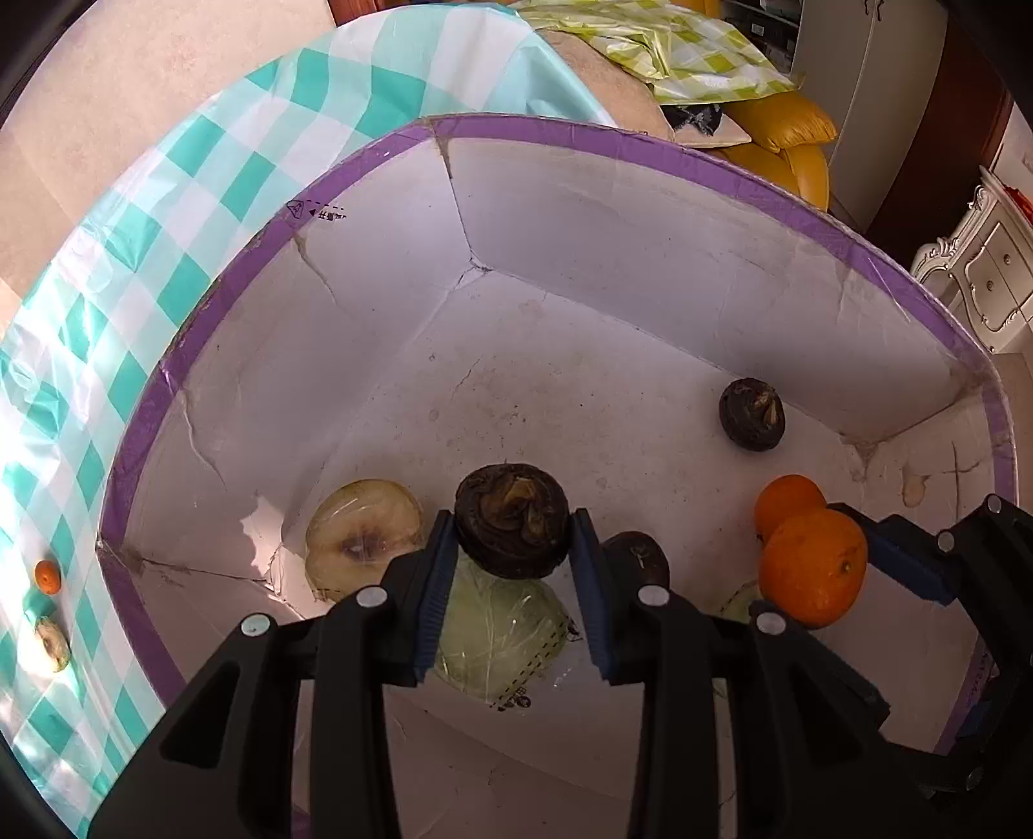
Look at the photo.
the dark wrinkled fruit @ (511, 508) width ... 3.2 centimeters
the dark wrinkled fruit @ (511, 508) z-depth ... 11.0 centimeters
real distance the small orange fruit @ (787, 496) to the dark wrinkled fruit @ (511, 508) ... 12.5 centimeters
